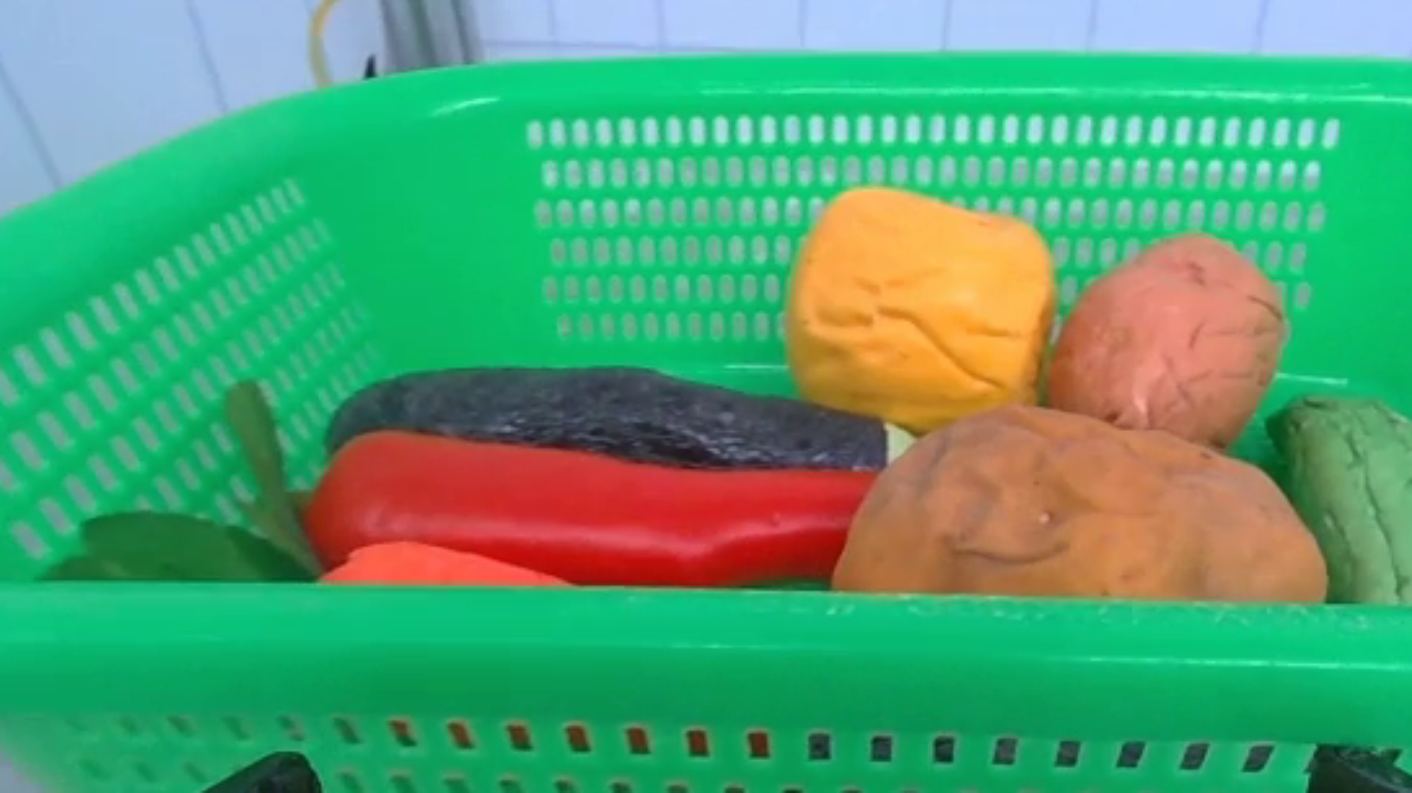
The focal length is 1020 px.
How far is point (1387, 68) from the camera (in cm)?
29.2
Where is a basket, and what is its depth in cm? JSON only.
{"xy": [762, 760], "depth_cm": 13.8}
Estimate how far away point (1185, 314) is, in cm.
25.5
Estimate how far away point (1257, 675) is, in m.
0.11
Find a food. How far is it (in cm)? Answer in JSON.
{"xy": [918, 314], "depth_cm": 25.7}
